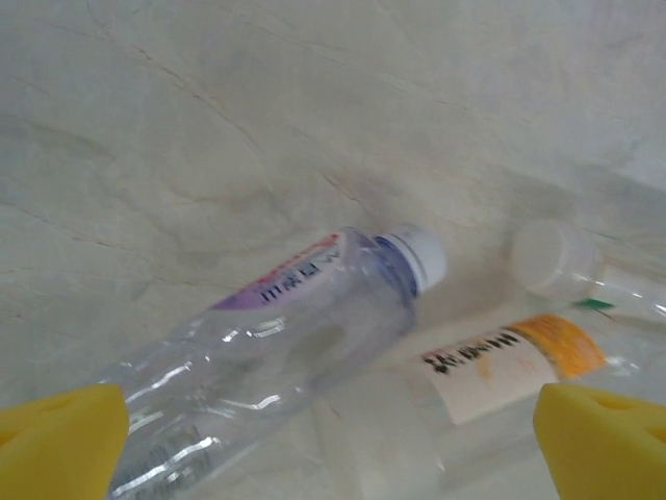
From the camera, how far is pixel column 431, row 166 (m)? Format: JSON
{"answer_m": 0.228}
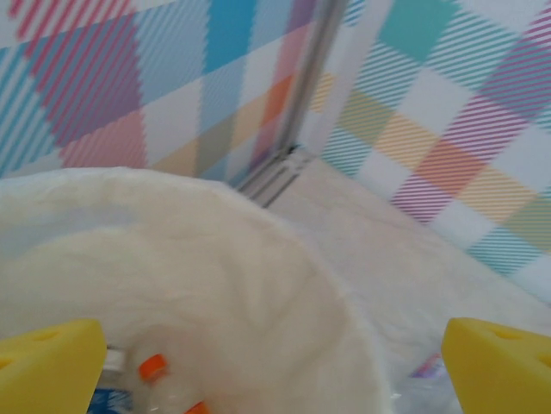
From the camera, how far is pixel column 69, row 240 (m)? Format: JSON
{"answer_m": 0.214}
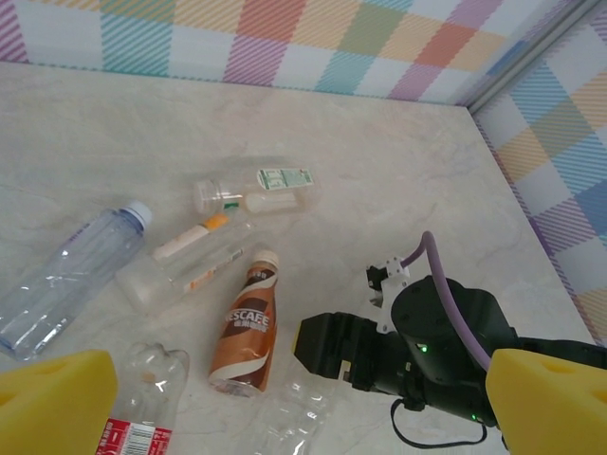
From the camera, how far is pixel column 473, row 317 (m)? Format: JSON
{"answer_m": 0.240}
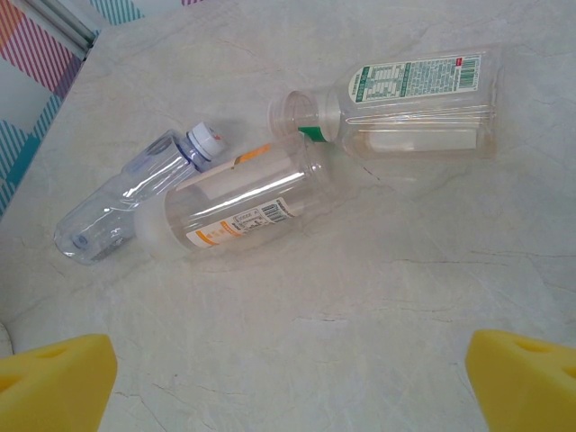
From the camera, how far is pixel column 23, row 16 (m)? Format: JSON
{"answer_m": 0.577}
